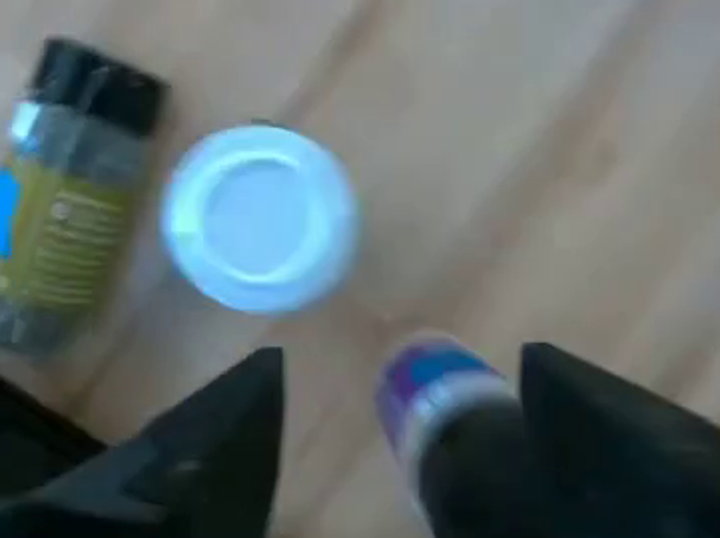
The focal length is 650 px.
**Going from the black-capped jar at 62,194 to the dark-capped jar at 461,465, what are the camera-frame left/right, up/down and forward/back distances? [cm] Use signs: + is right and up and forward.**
12.4, -7.7, -3.9

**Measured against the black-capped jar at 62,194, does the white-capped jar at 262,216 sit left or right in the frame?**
right

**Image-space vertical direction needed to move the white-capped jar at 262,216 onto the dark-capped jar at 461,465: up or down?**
down

